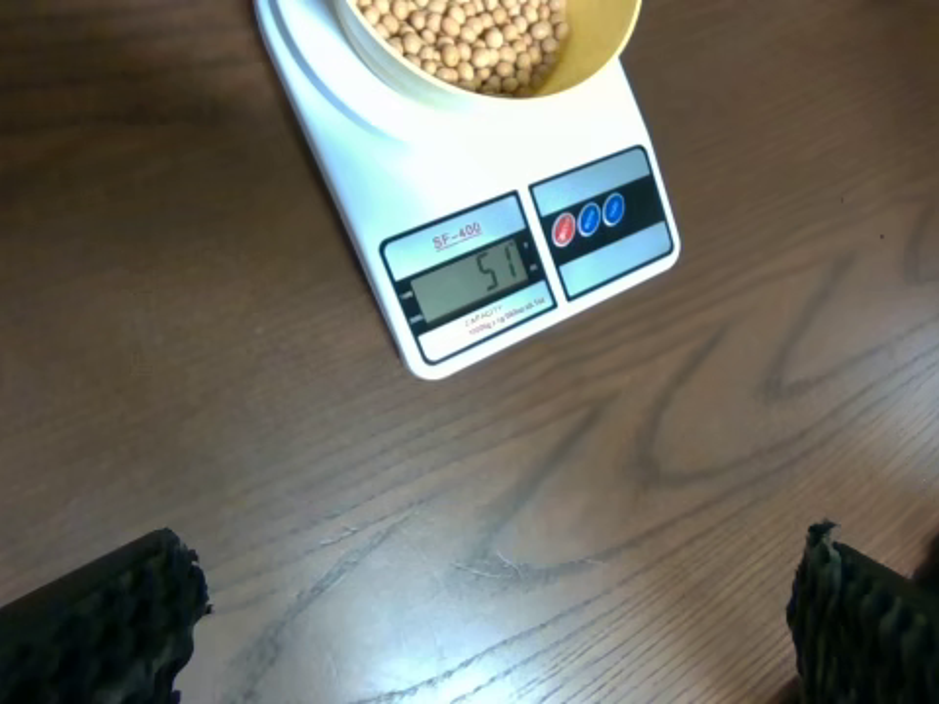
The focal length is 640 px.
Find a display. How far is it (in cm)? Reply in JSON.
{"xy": [486, 272], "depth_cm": 27.4}
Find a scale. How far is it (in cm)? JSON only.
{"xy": [503, 204], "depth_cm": 27.6}
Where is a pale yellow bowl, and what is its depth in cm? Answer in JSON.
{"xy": [589, 51], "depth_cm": 25.1}
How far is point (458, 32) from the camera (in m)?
0.247
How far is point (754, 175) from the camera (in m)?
0.359
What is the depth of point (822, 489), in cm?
36.7
